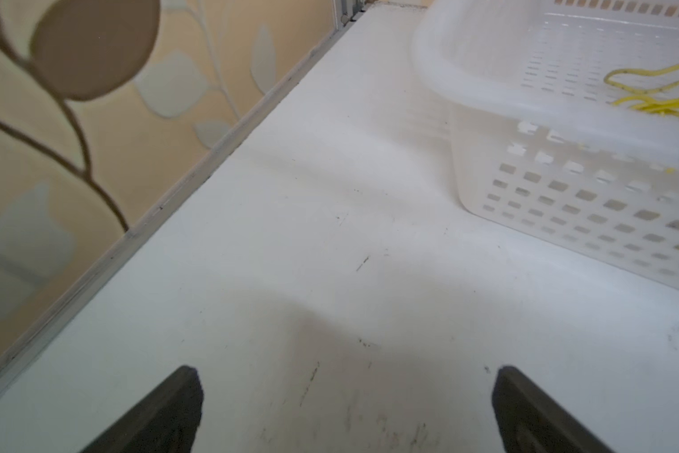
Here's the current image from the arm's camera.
### How far laterally do the gripper fingers have to travel to be aligned with the long white basket located at (651, 192) (centimetres)? Answer in a sentence.
Measured sideways from the fingers, the position of the long white basket located at (651, 192) is 10.7 cm right.

### Looking at this wrist-camera photo, should the end effector go up or down to be pointed right at the long white basket located at (651, 192)? Answer in a sentence.
In the wrist camera image, pointing straight at the long white basket located at (651, 192) requires the gripper to move up.

### Advance the TCP 2 cm along its approach direction: would it remain short of the long white basket located at (651, 192)?
yes

